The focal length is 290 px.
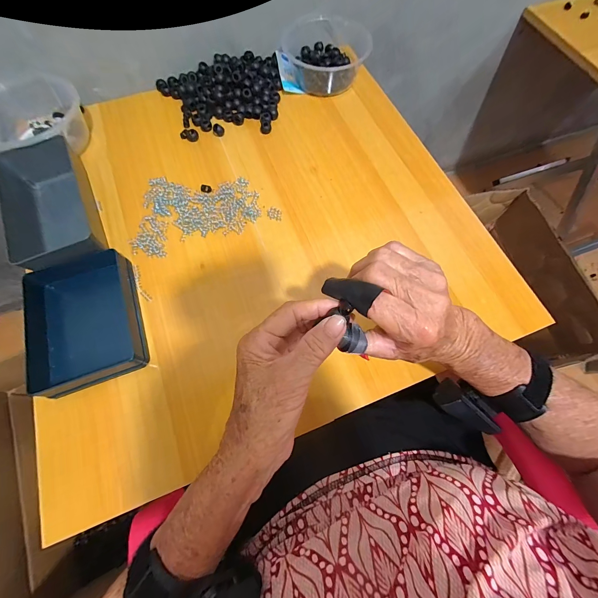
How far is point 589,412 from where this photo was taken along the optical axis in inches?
9.74

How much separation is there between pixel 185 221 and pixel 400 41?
554 millimetres

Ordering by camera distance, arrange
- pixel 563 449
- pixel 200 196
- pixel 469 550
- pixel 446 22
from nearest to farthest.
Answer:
1. pixel 469 550
2. pixel 563 449
3. pixel 200 196
4. pixel 446 22

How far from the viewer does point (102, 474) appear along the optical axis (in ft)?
0.94

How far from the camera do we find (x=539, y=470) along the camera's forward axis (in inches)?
11.51

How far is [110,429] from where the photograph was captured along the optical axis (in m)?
0.30

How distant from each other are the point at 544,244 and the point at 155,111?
879 millimetres

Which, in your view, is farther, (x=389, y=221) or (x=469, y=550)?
(x=389, y=221)

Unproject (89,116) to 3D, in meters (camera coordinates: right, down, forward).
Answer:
(-0.350, -0.304, 0.477)

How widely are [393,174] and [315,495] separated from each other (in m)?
0.43

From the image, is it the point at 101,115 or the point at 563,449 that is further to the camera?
the point at 101,115

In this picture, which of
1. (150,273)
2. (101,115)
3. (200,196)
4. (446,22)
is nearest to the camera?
(150,273)

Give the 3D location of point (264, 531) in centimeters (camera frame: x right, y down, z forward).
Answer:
(-3.0, 20.5, 25.2)

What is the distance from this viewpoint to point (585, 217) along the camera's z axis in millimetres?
1089

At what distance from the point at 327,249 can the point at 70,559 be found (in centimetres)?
83.4

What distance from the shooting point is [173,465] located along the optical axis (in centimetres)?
28.9

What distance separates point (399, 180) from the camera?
0.43 m

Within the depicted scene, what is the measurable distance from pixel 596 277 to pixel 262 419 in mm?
1274

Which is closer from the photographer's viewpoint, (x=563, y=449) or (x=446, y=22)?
(x=563, y=449)

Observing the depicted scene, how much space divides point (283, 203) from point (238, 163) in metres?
0.10

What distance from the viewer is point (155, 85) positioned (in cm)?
49.7

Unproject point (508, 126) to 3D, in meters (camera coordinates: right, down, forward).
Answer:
(0.828, -0.681, 1.126)

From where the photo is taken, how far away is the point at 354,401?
31.5cm
